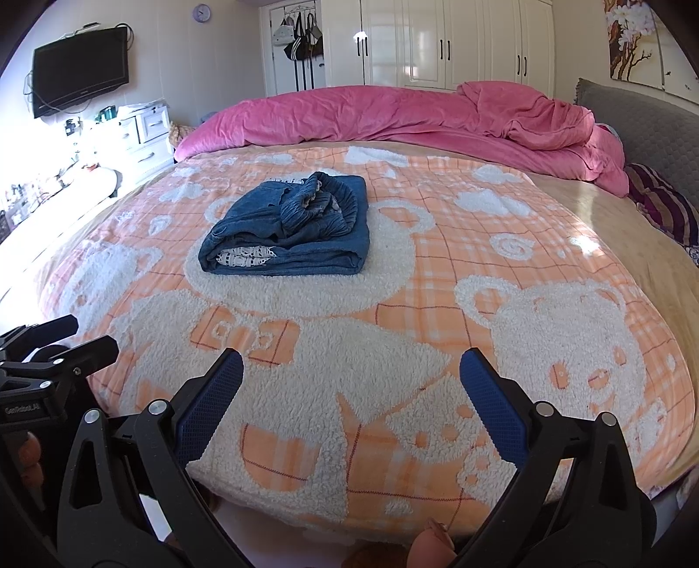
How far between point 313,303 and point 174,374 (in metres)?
0.14

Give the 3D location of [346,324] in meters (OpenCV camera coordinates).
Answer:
(-0.003, 0.038, 0.223)

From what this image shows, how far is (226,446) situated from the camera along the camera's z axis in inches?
6.01

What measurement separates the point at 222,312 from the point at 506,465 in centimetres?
26.8

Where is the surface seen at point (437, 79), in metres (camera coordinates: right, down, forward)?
(0.854, -1.934, 1.991)

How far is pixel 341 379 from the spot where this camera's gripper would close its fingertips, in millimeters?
65

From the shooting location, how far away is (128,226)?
41.5 centimetres

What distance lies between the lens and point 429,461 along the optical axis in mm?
136

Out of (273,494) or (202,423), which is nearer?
(202,423)

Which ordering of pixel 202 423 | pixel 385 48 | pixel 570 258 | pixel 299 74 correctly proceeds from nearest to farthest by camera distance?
pixel 202 423 → pixel 570 258 → pixel 385 48 → pixel 299 74

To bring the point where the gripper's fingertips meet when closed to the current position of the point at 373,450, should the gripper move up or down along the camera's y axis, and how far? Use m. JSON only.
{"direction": "down", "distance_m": 0.073}

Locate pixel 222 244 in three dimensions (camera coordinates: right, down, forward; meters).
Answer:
(-0.137, -0.037, 0.267)

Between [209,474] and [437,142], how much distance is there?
2.917ft

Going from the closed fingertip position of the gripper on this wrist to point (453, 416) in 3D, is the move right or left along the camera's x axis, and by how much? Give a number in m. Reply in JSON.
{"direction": "right", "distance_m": 0.069}

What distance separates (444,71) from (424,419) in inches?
112.69

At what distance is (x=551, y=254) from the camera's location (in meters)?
0.28

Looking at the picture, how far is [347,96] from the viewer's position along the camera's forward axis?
30.49 inches

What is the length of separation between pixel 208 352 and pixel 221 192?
0.39m

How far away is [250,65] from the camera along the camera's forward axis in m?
2.30

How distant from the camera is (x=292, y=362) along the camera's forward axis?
19.5 centimetres

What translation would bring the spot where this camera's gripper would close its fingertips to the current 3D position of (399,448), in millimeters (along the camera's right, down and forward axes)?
(31, 72, 15)

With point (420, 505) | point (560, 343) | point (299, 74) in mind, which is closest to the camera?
point (420, 505)

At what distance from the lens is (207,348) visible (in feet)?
0.67

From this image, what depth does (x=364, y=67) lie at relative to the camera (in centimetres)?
205.3

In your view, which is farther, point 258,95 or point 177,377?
point 258,95

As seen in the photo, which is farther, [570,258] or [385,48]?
[385,48]

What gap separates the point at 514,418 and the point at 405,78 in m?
2.87
